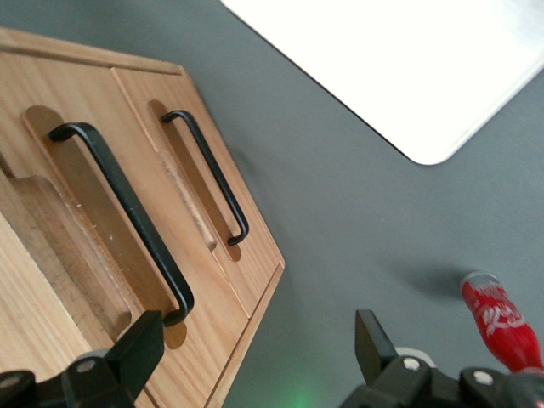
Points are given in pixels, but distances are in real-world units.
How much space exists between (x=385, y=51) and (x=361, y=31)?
0.126 feet

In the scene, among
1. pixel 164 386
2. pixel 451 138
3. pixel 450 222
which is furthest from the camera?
pixel 450 222

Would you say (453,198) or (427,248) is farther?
(427,248)

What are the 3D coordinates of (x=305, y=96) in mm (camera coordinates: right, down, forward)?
(40, -148, 449)

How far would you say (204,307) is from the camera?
0.314m

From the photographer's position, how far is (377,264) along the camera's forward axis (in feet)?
1.639

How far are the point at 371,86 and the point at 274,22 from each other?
0.494 feet

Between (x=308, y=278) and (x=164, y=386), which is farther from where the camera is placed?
(x=308, y=278)

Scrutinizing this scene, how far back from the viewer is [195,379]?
267 mm

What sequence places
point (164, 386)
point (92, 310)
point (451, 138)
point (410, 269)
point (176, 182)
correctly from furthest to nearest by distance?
1. point (410, 269)
2. point (451, 138)
3. point (176, 182)
4. point (164, 386)
5. point (92, 310)

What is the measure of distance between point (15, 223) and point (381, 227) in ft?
1.387

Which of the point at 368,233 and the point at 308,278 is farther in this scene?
the point at 308,278

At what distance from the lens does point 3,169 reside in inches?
7.79

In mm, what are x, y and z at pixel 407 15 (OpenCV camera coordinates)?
(158, -226, 389)

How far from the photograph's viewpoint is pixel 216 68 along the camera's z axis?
0.467 meters

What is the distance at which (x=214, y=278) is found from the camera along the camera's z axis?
0.348 meters

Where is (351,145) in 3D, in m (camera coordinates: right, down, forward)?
(0.104, -0.081, 0.454)

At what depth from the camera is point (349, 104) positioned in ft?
1.420

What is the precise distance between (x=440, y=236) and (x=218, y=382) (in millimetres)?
351

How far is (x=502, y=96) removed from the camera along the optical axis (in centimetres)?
38.9

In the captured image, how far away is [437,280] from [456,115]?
0.238 m

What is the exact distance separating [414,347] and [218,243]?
379 mm

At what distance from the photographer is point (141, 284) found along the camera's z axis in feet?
0.820
